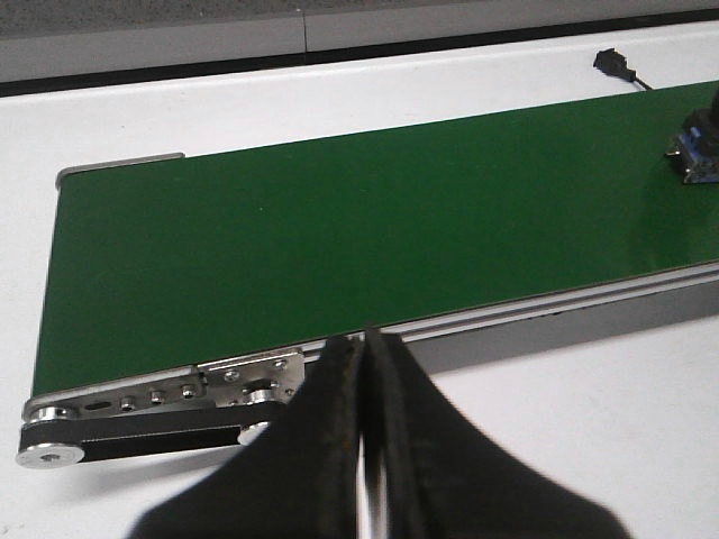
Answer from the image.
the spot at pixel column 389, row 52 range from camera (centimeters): 55.3
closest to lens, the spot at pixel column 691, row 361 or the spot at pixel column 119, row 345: spot at pixel column 119, row 345
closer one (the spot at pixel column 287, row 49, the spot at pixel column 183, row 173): spot at pixel column 183, row 173
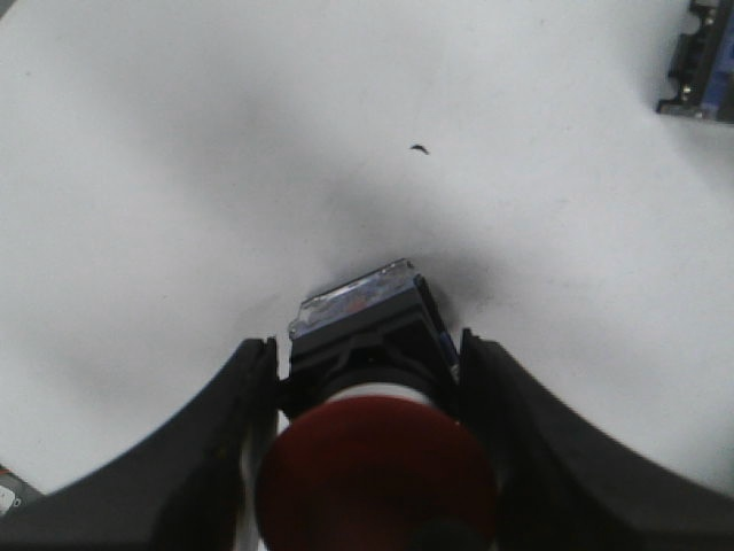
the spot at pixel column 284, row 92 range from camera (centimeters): 14.4
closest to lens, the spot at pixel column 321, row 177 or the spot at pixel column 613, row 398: spot at pixel column 321, row 177
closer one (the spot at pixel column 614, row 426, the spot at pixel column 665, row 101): spot at pixel column 665, row 101
